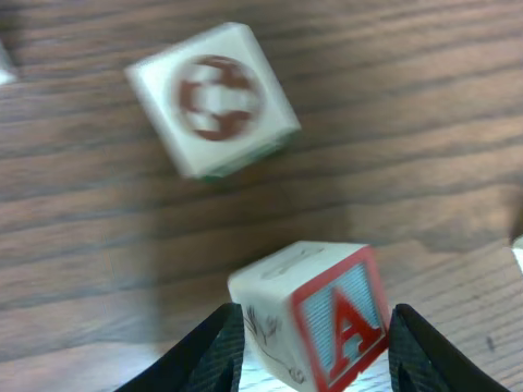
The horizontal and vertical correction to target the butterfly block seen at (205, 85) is 26 mm to the left and 59 mm up.
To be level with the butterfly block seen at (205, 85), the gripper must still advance 19 mm.
